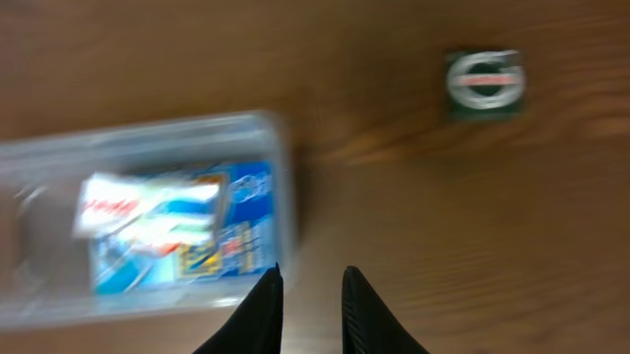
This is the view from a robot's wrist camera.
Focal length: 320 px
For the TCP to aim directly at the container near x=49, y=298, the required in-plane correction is 0.269 metres left and 0.177 metres down.
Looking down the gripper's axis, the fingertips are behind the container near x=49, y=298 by 0.168 metres.
